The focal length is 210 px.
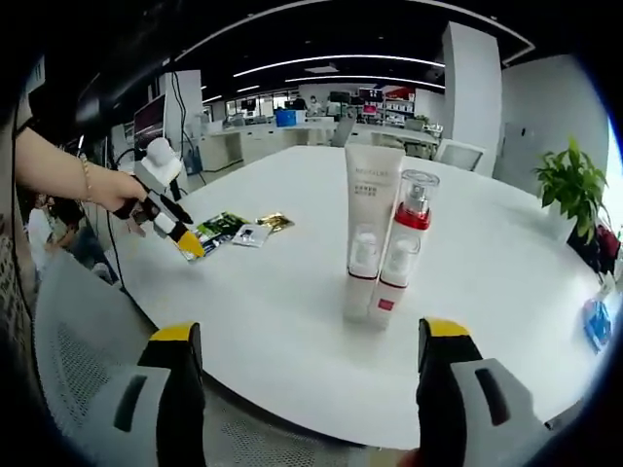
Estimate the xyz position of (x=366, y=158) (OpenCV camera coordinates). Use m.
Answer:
(0.056, -0.074, 0.187)

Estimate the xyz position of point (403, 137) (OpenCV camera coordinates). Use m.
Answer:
(1.083, -1.107, 2.005)

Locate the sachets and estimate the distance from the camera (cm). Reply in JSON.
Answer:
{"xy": [234, 230], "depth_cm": 40.6}

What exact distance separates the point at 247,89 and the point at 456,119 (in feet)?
16.87

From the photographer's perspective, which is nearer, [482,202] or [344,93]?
[482,202]

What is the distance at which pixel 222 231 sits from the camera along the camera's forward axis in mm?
404

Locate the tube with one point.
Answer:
(368, 229)

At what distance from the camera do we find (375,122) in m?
4.03

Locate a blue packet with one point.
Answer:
[594, 321]

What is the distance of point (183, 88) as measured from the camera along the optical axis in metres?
2.86

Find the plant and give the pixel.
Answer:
[573,191]

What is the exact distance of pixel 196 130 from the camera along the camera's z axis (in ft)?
9.97

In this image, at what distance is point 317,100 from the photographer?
4.86 m

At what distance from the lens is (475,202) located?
1.627 ft

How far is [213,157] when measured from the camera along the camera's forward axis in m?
3.25

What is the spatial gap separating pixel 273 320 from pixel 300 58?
521.8cm

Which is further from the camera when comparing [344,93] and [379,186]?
[344,93]

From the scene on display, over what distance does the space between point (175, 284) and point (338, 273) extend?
0.871 ft

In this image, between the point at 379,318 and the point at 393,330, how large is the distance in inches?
1.25

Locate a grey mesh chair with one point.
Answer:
(68,360)

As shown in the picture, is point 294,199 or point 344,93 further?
point 344,93

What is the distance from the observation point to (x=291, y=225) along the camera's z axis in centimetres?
41.7

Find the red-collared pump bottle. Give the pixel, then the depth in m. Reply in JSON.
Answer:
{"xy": [401, 249], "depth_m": 0.158}
